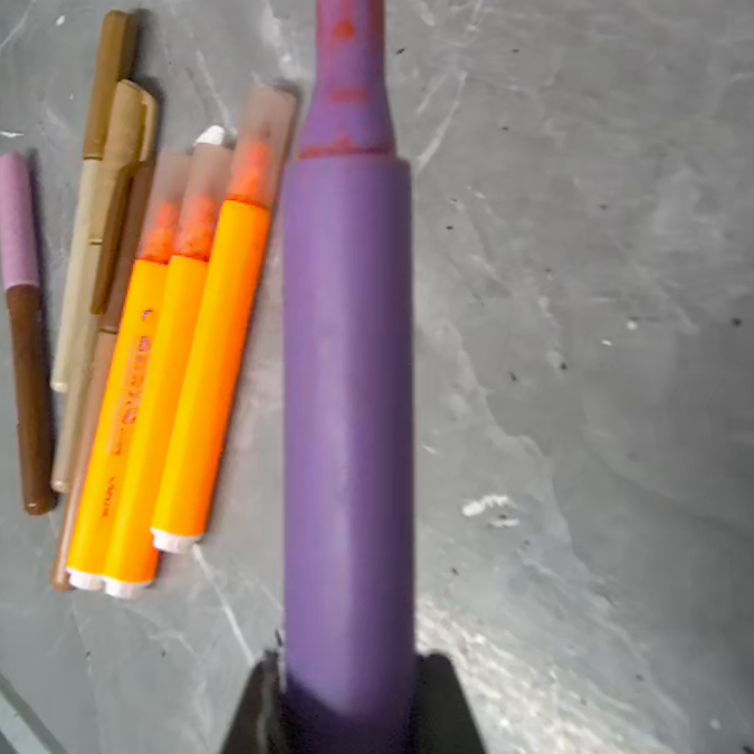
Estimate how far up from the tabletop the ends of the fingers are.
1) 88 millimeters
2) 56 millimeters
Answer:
1
